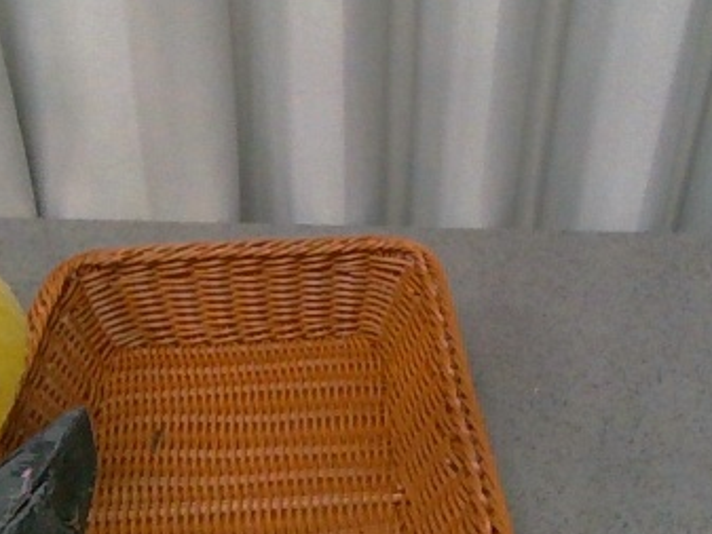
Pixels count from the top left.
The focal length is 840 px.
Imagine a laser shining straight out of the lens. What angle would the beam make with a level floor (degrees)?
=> 32
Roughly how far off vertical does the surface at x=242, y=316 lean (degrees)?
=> 24
